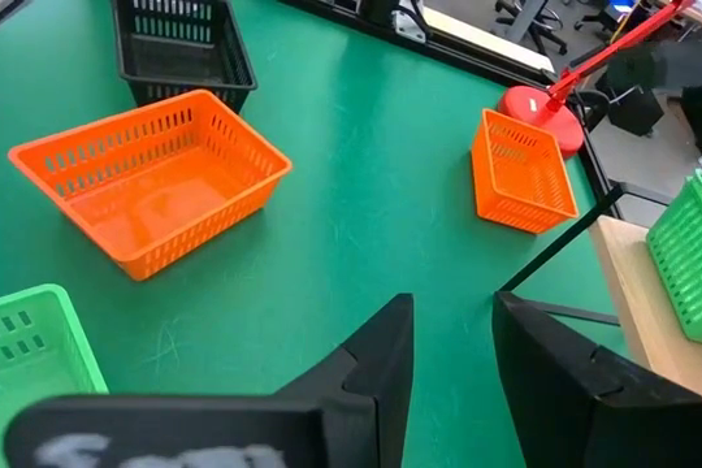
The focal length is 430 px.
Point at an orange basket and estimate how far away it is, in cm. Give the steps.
Position in the image: (520, 177)
Opposite edges: (472, 159), (570, 189)
Size in pixels = sqrt((570 - 472)^2 + (189 - 159)^2) = 102 px
Real size: about 12.0 cm
Distance = focal length * real size / size in pixels = 430 * 12.0 / 102 = 50.6 cm
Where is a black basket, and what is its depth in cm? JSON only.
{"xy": [182, 53], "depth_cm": 45.7}
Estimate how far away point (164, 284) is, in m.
0.311
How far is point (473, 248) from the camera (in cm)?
45.5
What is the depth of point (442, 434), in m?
0.324
